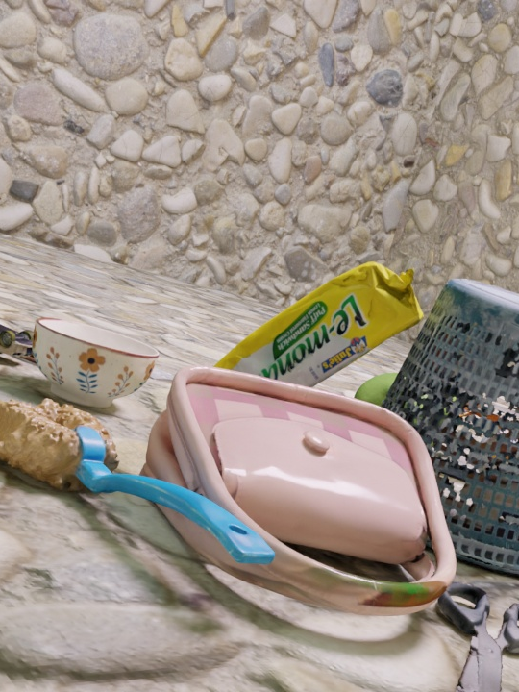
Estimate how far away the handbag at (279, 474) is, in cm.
55.9
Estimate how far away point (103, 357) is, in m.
0.771
